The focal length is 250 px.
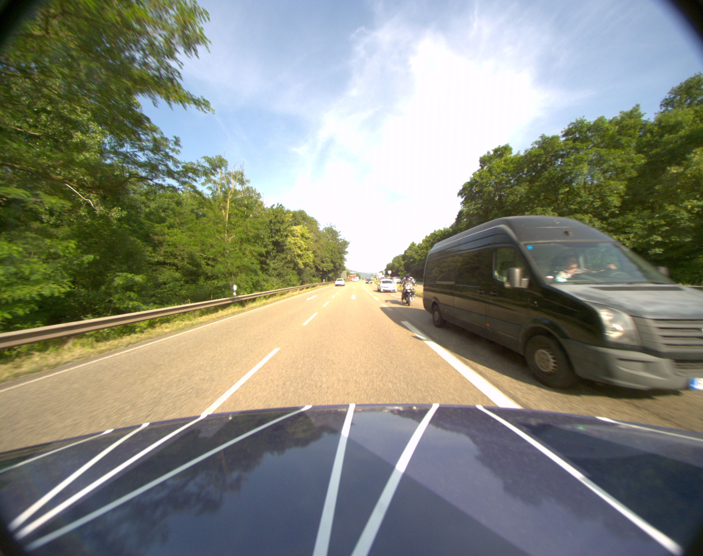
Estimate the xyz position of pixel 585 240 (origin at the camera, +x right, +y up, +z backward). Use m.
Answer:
(3.84, 0.67, -4.09)

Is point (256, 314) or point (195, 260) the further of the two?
point (195, 260)

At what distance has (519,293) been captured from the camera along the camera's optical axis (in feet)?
12.0

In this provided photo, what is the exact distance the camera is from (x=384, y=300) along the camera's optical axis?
1816 centimetres

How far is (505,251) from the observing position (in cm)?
433

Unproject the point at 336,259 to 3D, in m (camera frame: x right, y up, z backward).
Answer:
(-4.47, 5.69, -67.12)

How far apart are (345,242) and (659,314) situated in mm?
72609

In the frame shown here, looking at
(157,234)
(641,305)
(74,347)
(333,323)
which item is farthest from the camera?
(157,234)

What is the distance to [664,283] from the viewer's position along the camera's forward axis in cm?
345

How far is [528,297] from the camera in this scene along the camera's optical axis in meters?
3.61

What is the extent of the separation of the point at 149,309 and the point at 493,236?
13841 mm

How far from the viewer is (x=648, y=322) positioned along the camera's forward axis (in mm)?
2583

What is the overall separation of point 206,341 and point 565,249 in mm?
8706

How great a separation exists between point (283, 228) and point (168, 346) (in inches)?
856

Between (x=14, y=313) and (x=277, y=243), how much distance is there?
21499 mm

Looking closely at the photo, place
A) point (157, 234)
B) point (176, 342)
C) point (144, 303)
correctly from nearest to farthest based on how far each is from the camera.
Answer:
point (176, 342), point (144, 303), point (157, 234)

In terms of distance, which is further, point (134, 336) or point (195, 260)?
point (195, 260)

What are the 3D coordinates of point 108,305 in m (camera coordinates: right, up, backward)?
(-12.07, -1.23, -12.18)

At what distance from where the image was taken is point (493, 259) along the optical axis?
4579mm

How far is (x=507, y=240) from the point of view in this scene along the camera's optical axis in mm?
4341

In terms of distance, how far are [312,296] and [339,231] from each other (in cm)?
5693

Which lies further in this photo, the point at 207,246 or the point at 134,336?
the point at 207,246

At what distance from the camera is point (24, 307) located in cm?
744
